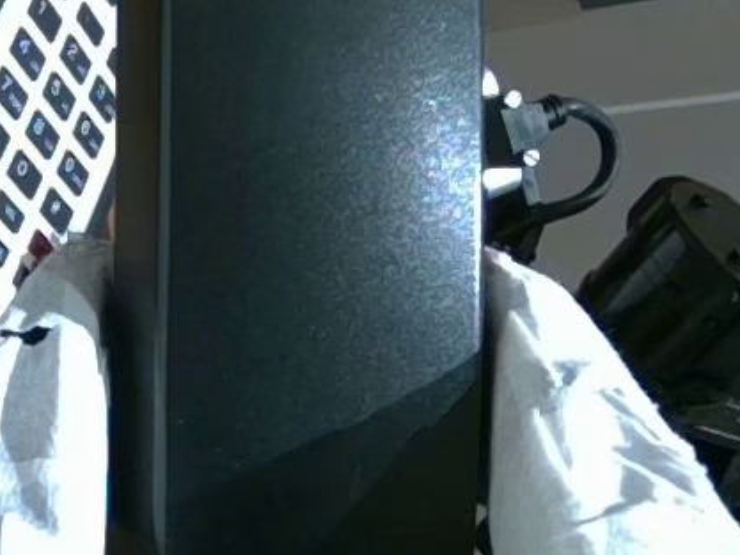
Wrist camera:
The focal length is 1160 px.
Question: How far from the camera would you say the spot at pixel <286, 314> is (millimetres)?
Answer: 95 millimetres

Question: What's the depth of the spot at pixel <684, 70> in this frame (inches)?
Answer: 39.0 inches

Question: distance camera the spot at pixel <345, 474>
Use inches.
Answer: 3.8 inches

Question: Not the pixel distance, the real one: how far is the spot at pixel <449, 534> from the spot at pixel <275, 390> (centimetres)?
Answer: 1.8 centimetres

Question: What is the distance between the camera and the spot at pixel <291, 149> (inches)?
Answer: 3.8 inches

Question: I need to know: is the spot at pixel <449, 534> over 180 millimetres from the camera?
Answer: no

